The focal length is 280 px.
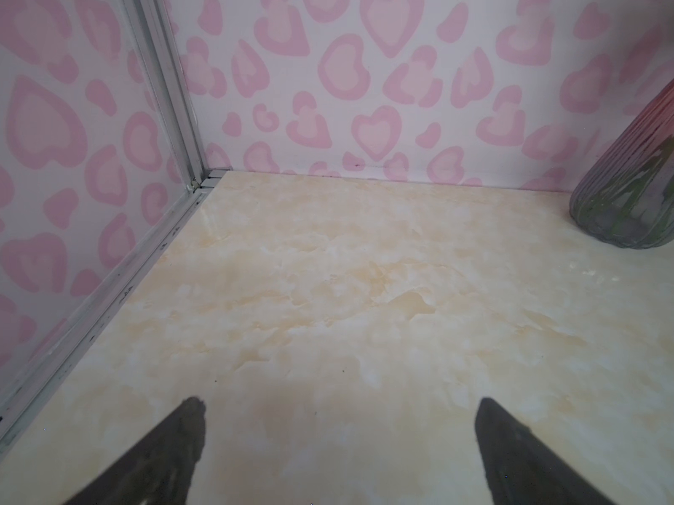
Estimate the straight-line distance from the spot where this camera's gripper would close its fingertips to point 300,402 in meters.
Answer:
0.118

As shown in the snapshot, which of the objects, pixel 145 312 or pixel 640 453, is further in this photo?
pixel 145 312

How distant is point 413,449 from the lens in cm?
18.1

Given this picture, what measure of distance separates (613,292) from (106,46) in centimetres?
58.8

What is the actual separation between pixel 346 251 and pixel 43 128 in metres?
0.307

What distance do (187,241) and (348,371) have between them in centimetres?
22.8

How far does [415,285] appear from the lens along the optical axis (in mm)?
280

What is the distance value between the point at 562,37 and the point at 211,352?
0.498 meters

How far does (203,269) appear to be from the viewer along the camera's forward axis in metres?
0.289

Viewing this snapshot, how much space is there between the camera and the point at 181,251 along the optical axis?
1.010ft

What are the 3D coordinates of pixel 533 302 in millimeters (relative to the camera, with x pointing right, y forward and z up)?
(186, 267, -45)

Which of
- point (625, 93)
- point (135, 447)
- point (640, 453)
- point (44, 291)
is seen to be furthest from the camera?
point (625, 93)

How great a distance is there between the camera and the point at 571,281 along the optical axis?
0.940 feet

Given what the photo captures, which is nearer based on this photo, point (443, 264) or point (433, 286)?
point (433, 286)

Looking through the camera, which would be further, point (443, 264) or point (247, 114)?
point (247, 114)

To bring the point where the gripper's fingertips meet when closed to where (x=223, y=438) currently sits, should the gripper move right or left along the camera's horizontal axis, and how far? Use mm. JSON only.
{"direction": "left", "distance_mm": 73}

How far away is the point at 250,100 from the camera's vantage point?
0.410 metres

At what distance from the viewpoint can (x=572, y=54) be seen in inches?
13.62

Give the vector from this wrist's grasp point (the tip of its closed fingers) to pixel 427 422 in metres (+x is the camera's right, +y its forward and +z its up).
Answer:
(0.063, 0.098, -0.057)

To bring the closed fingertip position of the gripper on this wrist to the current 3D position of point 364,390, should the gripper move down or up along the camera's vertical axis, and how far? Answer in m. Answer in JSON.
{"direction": "down", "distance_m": 0.044}

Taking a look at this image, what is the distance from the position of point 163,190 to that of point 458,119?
44.0cm

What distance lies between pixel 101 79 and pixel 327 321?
351mm

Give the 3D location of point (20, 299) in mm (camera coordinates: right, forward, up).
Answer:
(-284, 251, -39)

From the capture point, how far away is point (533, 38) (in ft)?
1.115

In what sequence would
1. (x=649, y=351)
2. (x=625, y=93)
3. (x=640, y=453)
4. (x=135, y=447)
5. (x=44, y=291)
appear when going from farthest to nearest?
(x=625, y=93) → (x=44, y=291) → (x=649, y=351) → (x=640, y=453) → (x=135, y=447)

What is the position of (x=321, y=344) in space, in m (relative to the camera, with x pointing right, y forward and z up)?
(-0.013, 0.232, -0.070)

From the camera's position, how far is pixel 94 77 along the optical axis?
303 mm
